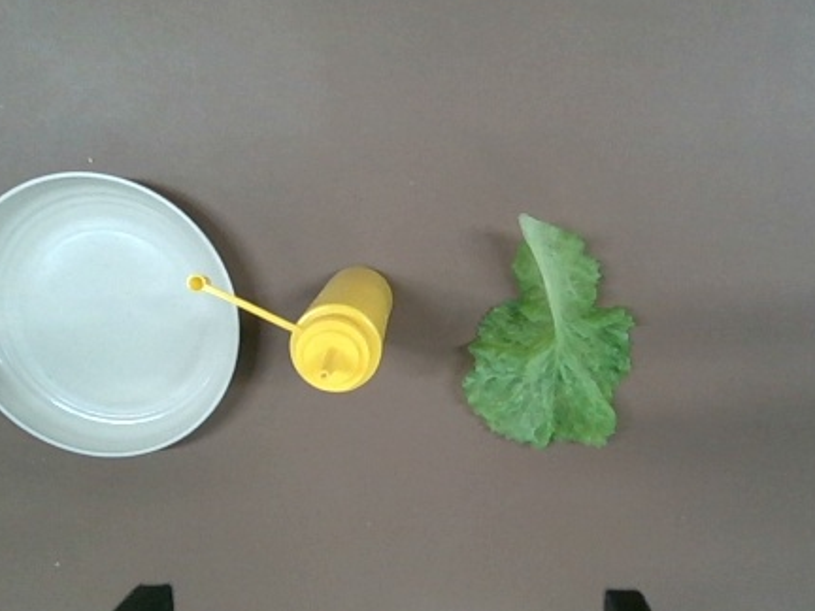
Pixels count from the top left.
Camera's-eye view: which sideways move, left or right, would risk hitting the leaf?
Right
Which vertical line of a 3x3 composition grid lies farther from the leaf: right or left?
Left
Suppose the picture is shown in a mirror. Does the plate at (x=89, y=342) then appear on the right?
Yes
